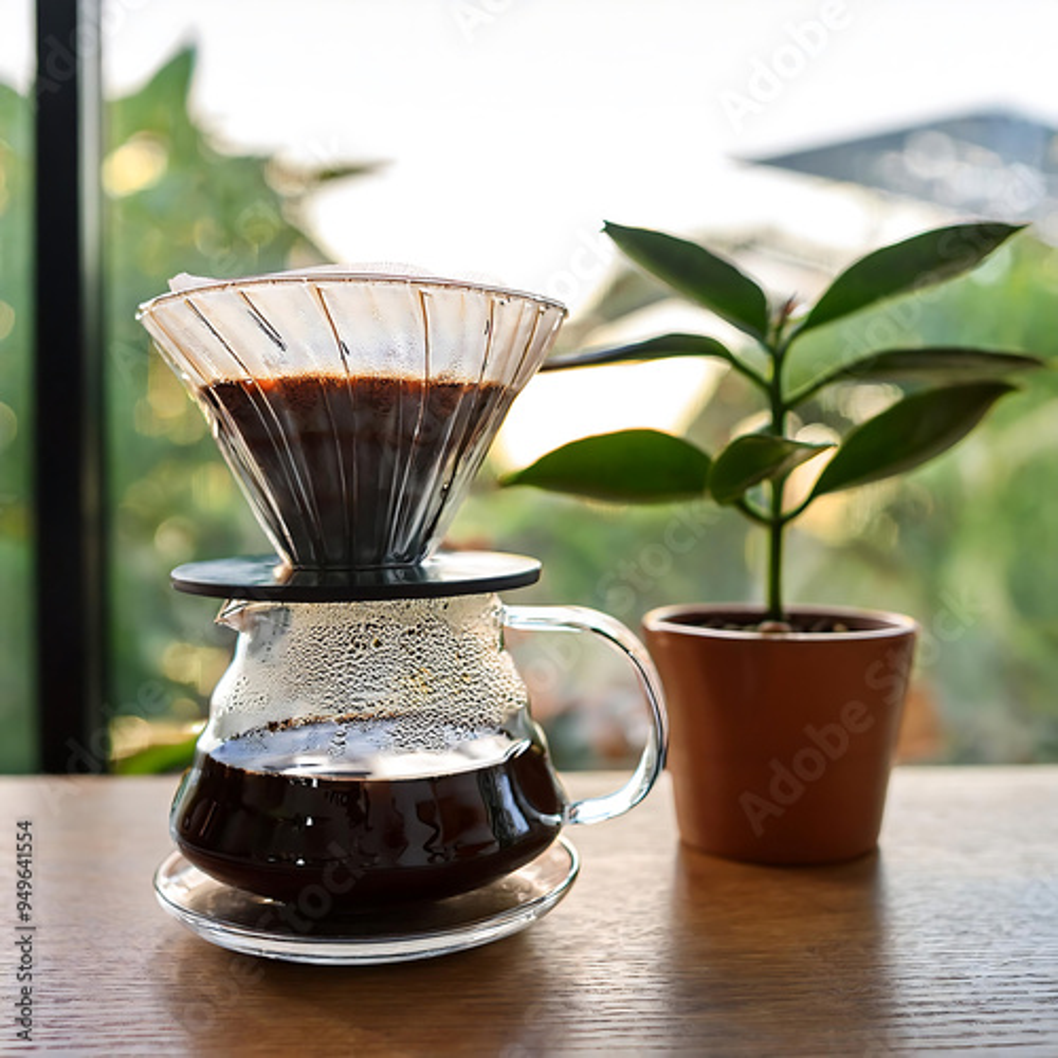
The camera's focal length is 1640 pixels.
Q1. To pick up the pour-over coffee dripper at 369,629, how wide is it across? No need to be exact.
A1. roughly 12 centimetres

Q2. Can you estimate how far the carafe base at 362,927 is from the plastic filter cone at 352,398? No need to be exact.
A2. roughly 15 centimetres

Q3. Do you know how wide the terracotta pot at 781,728 is? No need to be exact.
A3. roughly 9 centimetres

Q4. Judging by the image, how wide do you think the potted plant at 788,661 is? No need to be exact.
A4. roughly 20 centimetres

Q5. How long does the carafe base at 362,927 measure from end to end? No need to be exact.
A5. roughly 11 centimetres

Q6. Farther one, the potted plant at 788,661 or the plastic filter cone at 352,398?
A6. the potted plant

Q7. The glass carafe at 384,750: how long? No need to be exact.
A7. roughly 14 centimetres

